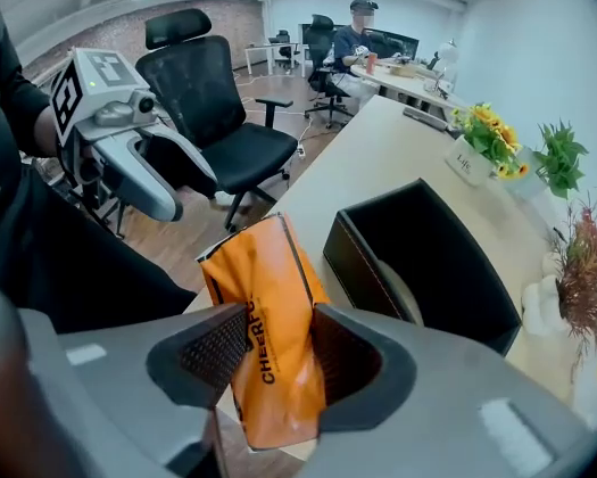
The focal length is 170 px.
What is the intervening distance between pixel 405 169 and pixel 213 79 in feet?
3.344

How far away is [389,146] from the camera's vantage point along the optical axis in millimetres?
373

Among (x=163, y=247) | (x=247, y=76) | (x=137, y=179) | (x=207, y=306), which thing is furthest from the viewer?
(x=247, y=76)

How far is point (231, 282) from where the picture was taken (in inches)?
4.68

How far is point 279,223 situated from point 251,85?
4.381 meters

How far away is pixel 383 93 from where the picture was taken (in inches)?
46.20

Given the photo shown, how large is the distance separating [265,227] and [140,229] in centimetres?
164.1

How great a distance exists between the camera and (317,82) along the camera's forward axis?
143.1 centimetres

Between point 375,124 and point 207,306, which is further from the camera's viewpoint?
point 375,124

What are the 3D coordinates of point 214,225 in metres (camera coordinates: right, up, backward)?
(-0.605, 0.087, -1.136)

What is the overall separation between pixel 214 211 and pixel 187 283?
1.854ft

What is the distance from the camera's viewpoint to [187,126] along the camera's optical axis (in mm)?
678

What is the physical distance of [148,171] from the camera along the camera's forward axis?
0.099 metres

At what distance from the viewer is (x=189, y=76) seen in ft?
1.719

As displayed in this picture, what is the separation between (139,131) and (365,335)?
0.247 meters

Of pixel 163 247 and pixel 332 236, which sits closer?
pixel 332 236

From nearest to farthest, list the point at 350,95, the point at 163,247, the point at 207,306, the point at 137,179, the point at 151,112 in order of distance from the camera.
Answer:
the point at 137,179, the point at 151,112, the point at 207,306, the point at 163,247, the point at 350,95

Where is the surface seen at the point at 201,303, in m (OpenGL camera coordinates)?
(-0.123, -0.086, -0.196)

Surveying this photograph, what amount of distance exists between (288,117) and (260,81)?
2.399m

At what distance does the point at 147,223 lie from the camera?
1.135 meters

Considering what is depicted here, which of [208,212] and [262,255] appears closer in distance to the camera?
[262,255]

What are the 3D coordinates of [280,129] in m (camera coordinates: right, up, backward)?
(-0.203, 1.317, -1.793)

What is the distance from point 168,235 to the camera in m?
1.096
